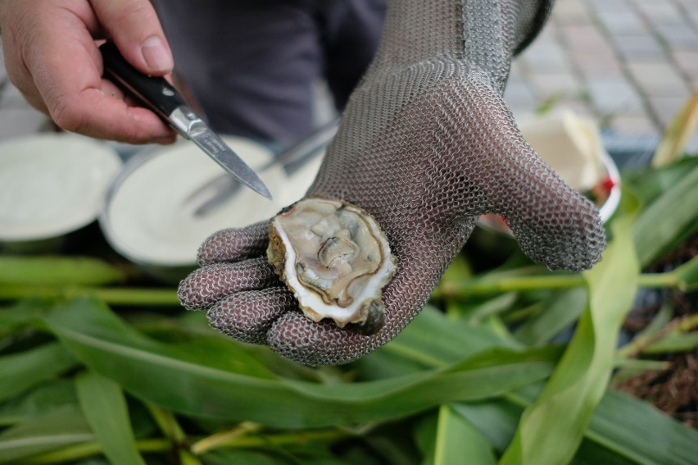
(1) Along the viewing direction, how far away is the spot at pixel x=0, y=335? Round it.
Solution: 64 cm
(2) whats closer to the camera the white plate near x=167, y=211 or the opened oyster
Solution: the opened oyster
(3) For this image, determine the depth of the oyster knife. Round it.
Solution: 51 cm
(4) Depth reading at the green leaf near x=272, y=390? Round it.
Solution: 54 cm
